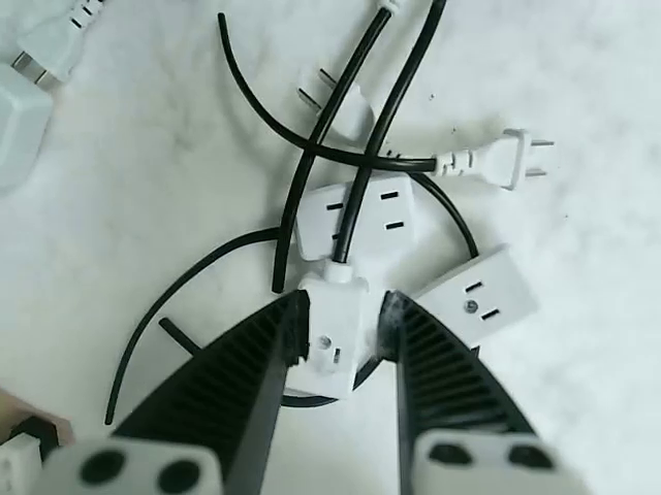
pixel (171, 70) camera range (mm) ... 197
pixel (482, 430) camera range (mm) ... 84
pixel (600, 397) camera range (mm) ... 194
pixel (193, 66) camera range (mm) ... 197
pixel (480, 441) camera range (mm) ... 78
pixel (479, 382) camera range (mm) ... 97
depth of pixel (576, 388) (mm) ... 195
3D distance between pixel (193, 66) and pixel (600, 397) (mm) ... 219
